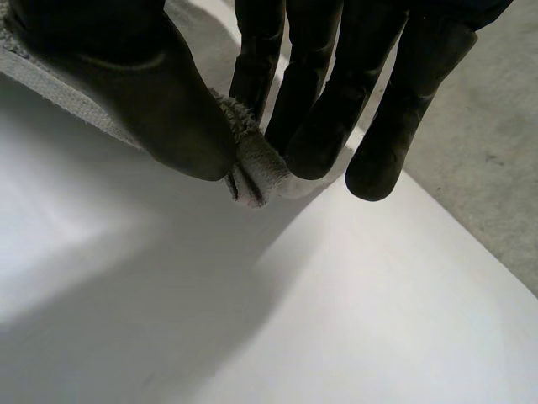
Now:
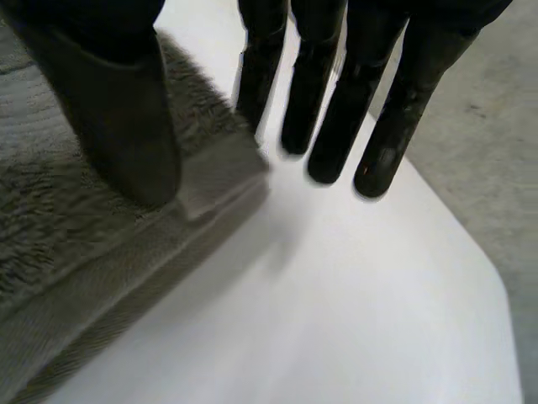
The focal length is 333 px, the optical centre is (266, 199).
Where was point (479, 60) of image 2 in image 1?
[491, 119]
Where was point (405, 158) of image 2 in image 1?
[437, 203]
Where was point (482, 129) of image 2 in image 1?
[502, 174]
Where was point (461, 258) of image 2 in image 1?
[503, 288]
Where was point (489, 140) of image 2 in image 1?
[510, 183]
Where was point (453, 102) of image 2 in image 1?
[473, 153]
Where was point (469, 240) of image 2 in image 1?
[506, 272]
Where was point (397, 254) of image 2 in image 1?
[451, 283]
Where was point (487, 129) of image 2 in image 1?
[507, 174]
